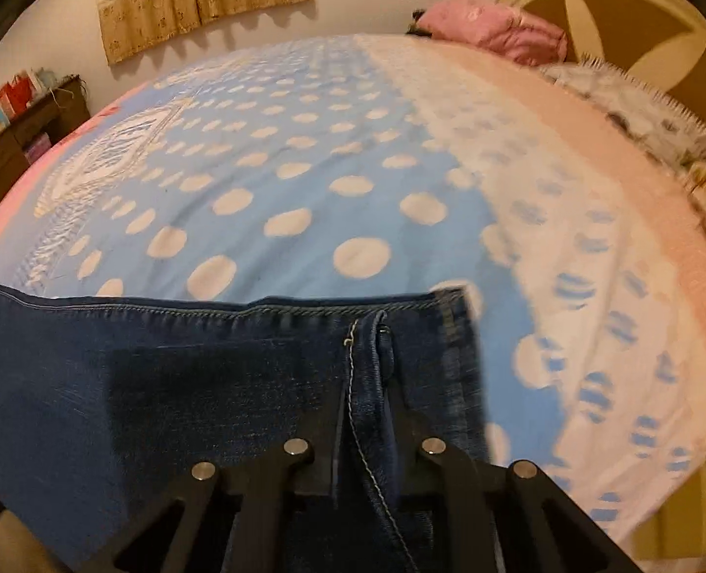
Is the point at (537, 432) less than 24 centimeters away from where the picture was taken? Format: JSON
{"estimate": true}
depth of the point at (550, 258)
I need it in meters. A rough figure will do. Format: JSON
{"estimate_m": 0.16}
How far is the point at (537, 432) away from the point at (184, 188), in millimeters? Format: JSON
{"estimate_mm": 280}
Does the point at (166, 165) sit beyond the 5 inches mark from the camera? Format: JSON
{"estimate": true}
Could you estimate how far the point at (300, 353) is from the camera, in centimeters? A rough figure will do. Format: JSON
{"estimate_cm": 13}
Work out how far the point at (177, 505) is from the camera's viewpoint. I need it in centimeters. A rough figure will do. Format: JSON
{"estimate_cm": 5}
